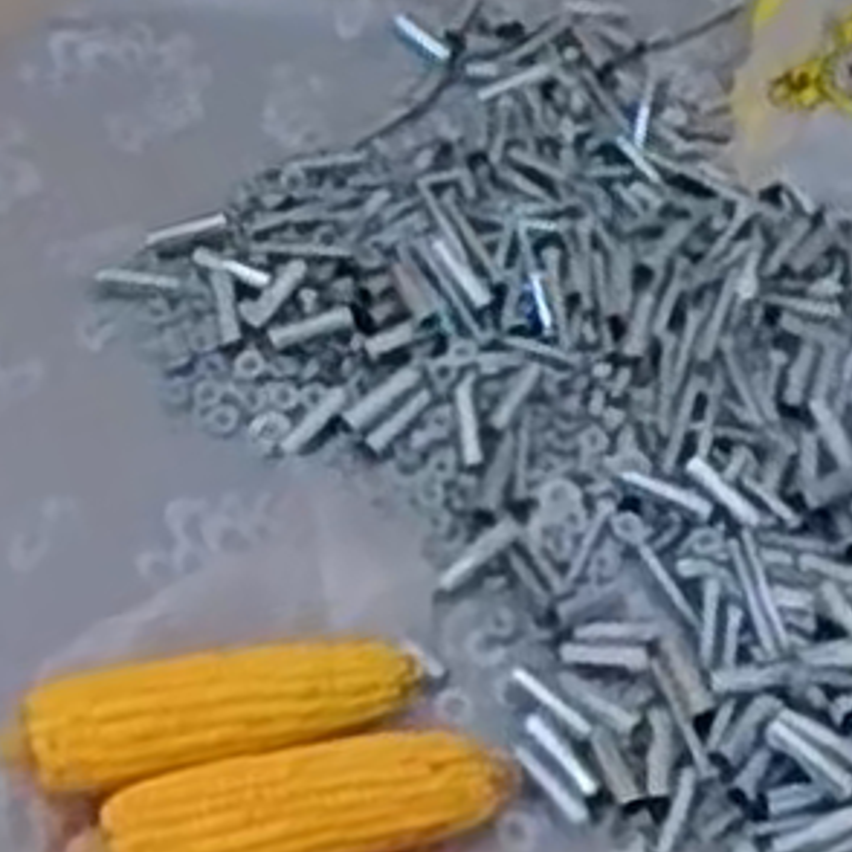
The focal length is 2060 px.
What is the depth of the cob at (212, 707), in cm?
79.1
